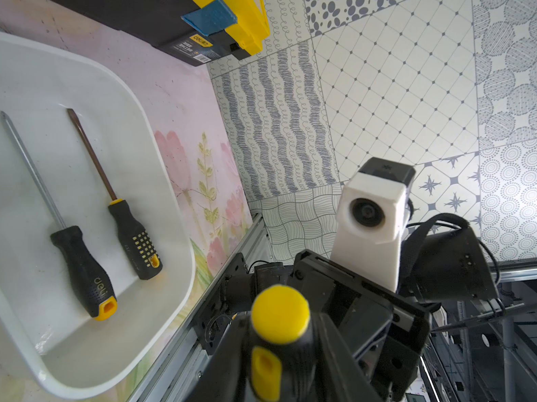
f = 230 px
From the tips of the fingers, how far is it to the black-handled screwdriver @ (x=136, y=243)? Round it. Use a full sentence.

The gap between the jaw tips and the black-handled screwdriver @ (x=136, y=243) is about 24 centimeters.

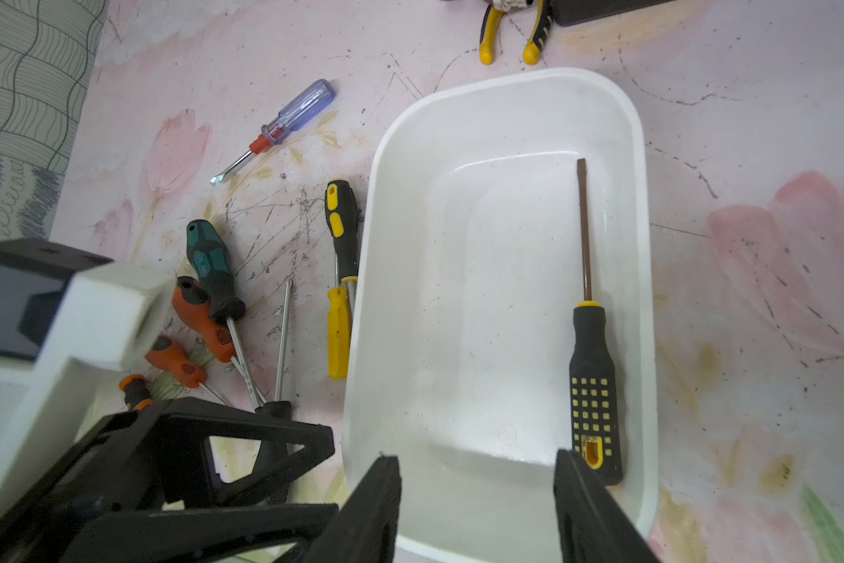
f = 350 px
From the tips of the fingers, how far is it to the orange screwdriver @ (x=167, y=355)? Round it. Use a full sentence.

The gap between the jaw tips and the orange screwdriver @ (x=167, y=355) is about 39 centimeters.

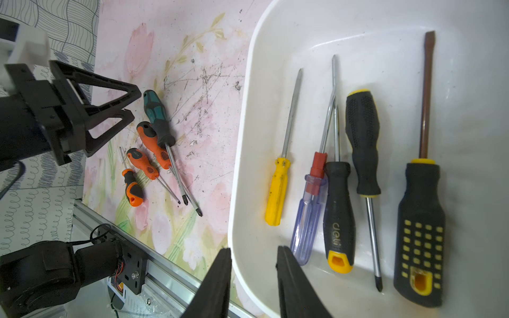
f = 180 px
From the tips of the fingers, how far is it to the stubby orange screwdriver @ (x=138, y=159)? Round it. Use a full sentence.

The gap between the jaw tips and the stubby orange screwdriver @ (x=138, y=159) is about 32 centimeters.

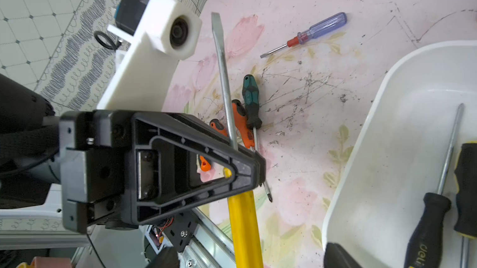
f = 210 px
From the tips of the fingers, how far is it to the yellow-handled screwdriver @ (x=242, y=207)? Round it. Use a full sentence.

The gap between the jaw tips and the yellow-handled screwdriver @ (x=242, y=207) is about 3 centimeters.

